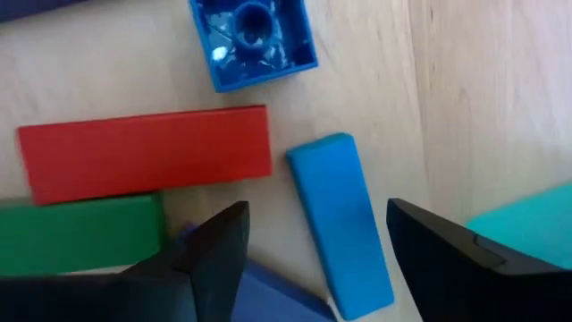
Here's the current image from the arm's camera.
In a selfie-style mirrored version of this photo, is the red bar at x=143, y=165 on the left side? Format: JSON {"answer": "no"}
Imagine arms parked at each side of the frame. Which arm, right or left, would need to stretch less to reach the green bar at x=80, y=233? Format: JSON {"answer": "left"}
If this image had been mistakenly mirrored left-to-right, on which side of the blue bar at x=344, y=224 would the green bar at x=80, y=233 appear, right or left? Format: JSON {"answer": "right"}
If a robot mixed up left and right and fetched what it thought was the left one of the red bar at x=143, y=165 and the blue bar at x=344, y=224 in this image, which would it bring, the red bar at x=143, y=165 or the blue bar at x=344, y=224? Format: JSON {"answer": "the blue bar"}
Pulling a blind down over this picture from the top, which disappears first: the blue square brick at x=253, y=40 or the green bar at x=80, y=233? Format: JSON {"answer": "the blue square brick"}
